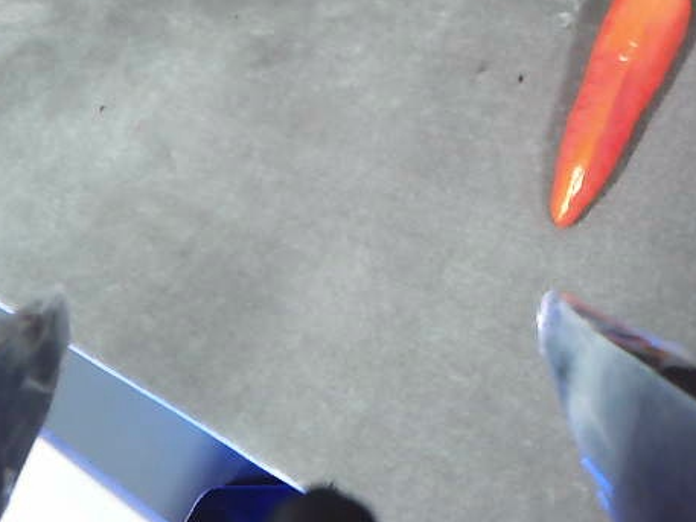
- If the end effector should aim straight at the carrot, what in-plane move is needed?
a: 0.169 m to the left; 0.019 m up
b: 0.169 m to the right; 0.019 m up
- b
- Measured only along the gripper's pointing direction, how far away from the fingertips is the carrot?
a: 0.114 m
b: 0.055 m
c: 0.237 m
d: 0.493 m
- c
